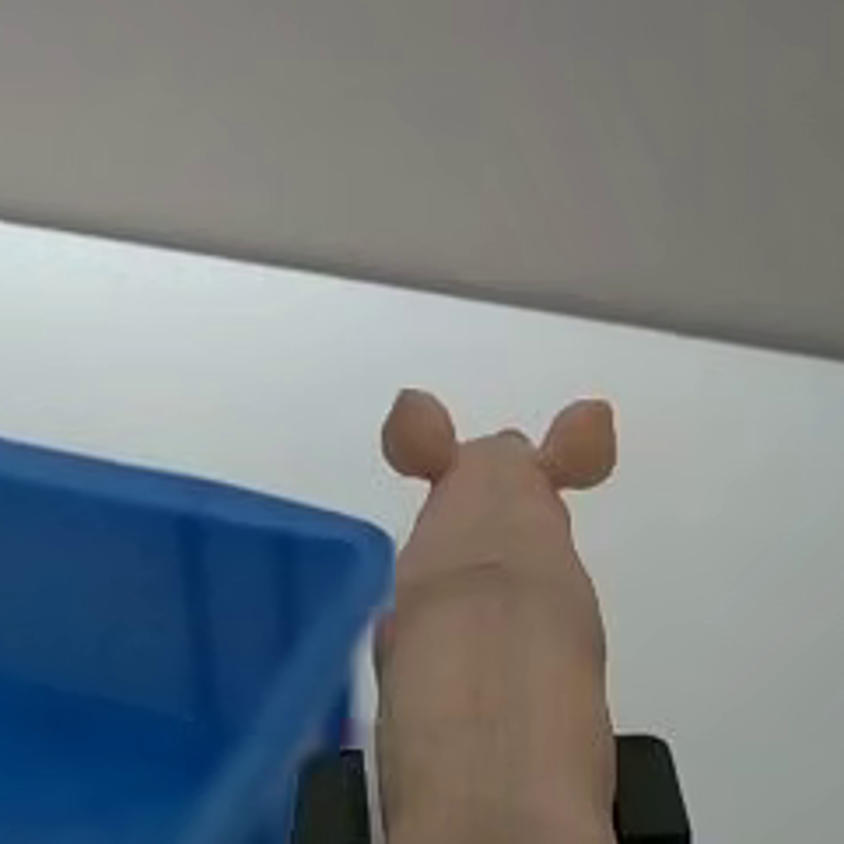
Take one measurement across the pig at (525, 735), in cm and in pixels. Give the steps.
Physical size ≈ 2.6 cm
Edge pixels: (372, 735), (611, 735)
Apparent size = 611 - 372 = 239 px
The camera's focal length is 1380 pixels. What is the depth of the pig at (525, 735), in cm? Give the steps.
Distance = focal length × physical size / apparent size = 1380 × 2.6 / 239 = 15.0 cm
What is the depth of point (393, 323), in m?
0.558
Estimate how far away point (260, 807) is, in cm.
25.8
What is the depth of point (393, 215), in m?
0.578
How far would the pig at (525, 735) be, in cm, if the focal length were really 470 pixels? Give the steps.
Distance = focal length × physical size / apparent size = 470 × 2.6 / 239 = 5.1 cm
